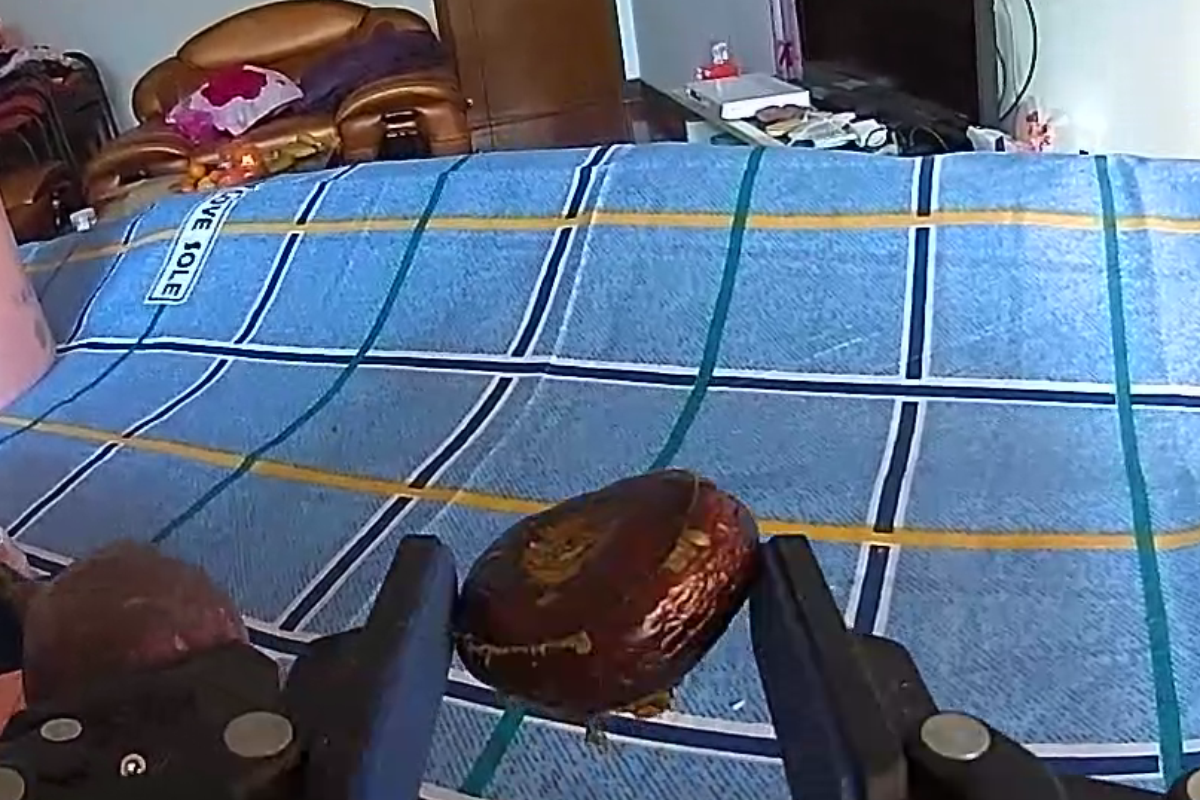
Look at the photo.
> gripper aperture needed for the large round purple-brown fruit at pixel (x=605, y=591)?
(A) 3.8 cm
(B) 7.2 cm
A
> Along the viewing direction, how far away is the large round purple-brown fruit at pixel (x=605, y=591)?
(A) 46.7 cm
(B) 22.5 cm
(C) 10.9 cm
C
